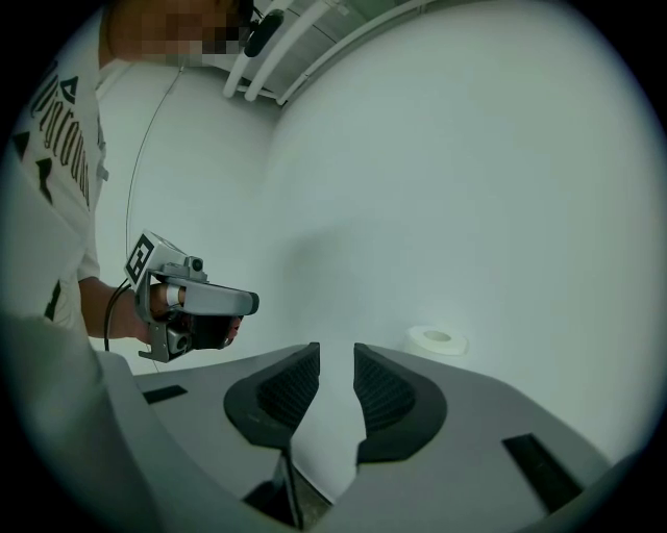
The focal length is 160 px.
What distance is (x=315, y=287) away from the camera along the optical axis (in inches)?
19.01

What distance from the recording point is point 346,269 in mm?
402

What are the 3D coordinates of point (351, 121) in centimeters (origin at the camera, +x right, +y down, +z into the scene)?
(5.9, -50.0, 42.8)

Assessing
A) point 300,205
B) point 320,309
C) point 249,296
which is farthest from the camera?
point 300,205

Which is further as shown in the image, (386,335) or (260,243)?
(260,243)

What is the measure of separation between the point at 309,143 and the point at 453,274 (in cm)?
74.8

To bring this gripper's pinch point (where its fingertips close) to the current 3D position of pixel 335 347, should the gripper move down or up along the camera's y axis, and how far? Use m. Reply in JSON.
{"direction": "down", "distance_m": 0.172}

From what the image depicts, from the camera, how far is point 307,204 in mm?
549

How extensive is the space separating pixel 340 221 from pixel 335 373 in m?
0.433

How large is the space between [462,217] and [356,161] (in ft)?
1.055

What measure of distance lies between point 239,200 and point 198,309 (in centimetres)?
104.8

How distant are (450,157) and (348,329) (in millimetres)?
448

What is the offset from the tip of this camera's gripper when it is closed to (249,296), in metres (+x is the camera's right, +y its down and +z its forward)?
(-0.085, -0.020, 0.051)

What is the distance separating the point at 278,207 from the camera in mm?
724

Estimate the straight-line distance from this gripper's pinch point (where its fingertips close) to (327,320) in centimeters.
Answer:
34.5

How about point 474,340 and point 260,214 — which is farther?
point 260,214

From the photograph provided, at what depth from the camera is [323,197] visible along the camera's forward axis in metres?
0.492

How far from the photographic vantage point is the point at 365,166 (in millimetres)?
382

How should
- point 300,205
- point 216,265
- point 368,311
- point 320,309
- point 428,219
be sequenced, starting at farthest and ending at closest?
point 216,265
point 300,205
point 320,309
point 368,311
point 428,219

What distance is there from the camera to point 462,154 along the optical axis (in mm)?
216

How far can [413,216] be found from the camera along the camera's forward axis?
0.290m

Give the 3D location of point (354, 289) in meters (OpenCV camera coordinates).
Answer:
(0.050, 0.058, 0.380)

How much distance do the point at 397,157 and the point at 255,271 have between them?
0.861 metres

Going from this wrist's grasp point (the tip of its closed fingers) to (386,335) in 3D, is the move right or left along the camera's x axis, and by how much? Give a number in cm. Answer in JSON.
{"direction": "right", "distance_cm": 11.6}

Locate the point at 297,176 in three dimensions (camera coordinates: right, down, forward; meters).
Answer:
(-0.162, -0.395, 0.630)

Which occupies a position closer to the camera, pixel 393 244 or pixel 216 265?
pixel 393 244

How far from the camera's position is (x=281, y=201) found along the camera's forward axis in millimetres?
710
